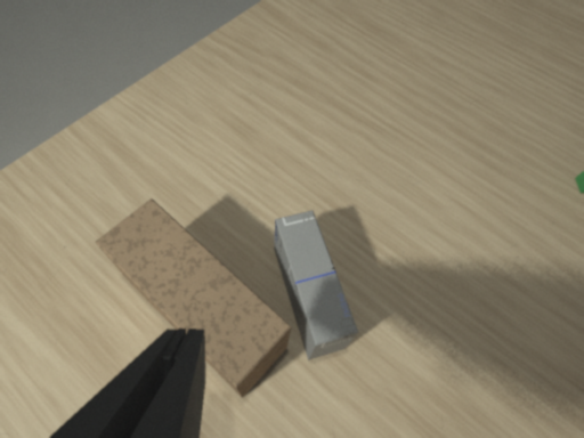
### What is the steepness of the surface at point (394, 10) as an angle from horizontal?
~0 deg

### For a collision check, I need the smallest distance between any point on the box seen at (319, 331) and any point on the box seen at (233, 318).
~0.9 cm

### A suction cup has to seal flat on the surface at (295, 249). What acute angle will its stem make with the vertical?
~0 deg

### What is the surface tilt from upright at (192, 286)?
~90 deg

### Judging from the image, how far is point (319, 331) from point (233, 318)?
~4.0 cm

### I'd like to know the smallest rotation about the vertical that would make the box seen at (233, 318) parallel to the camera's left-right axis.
~42 deg

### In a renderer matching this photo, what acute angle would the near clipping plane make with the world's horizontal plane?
~29 deg

